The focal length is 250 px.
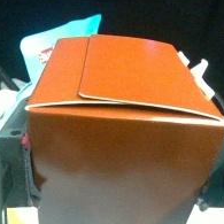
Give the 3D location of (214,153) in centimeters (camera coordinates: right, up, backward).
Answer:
(2.8, -1.1, -7.2)

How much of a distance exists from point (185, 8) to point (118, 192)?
3.960 ft

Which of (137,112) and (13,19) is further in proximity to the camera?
(13,19)

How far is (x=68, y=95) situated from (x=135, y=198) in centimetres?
3.9

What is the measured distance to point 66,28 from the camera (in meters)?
0.26

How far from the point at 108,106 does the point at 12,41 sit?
160.3cm

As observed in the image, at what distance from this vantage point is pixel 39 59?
0.739 feet

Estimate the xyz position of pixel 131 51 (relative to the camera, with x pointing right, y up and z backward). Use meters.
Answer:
(0.008, 0.025, -0.105)

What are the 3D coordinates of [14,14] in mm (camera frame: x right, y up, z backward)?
(-576, 576, -1399)

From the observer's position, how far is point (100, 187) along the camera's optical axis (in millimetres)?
78

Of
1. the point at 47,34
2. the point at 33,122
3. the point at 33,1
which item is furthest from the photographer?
the point at 33,1

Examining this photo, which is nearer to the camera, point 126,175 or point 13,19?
point 126,175

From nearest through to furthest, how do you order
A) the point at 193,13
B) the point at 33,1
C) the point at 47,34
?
1. the point at 47,34
2. the point at 193,13
3. the point at 33,1

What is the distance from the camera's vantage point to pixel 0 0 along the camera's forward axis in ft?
4.39

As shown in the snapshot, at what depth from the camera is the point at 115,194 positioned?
0.08 meters

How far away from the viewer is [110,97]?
69mm

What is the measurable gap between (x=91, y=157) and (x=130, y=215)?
1.10 inches

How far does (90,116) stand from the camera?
0.212 feet

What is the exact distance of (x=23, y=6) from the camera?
53.36 inches

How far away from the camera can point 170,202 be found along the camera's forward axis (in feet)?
0.27

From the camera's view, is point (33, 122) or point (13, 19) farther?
point (13, 19)

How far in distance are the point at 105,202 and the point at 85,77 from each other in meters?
0.04

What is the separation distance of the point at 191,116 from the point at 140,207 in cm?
3.5
